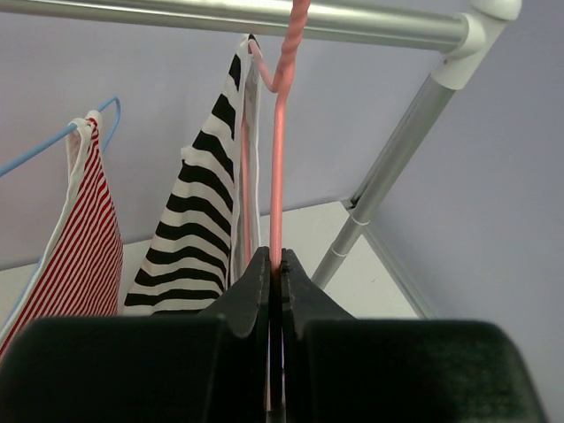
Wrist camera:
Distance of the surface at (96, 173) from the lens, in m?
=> 0.306 m.
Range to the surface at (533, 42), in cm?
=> 51.3 cm.
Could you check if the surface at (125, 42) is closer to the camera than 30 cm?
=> No.
